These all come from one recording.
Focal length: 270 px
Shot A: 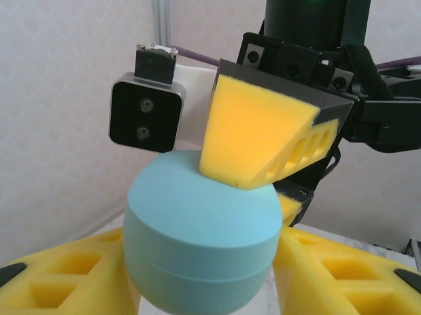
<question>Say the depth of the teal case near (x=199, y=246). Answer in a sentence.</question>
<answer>It's 5.3 cm away.</answer>
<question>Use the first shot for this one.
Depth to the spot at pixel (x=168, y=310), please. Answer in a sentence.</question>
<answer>It's 6.0 cm away.</answer>
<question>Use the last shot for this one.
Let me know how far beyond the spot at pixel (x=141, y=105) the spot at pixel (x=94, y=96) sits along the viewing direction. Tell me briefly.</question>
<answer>Roughly 47.7 cm farther from the camera.</answer>
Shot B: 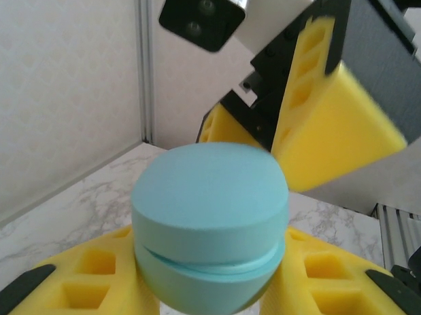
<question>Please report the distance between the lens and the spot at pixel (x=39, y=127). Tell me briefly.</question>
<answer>57.2 cm, roughly.</answer>
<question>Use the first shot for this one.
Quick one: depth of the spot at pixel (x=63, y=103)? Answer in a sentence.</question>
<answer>It's roughly 56.4 cm from the lens.</answer>
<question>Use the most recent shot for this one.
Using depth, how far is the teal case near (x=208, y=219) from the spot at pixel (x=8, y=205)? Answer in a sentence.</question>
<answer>The distance is about 67.5 cm.</answer>
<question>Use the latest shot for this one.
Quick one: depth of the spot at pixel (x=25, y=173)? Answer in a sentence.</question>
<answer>It's about 57.5 cm away.</answer>
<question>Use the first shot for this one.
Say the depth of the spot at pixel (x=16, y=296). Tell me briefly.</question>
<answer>About 4.9 cm from the camera.</answer>
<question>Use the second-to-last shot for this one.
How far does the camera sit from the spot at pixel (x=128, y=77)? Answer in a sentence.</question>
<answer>It's roughly 15.3 cm from the lens.</answer>
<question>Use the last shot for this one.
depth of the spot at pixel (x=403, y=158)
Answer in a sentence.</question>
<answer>I'd estimate 62.6 cm.</answer>
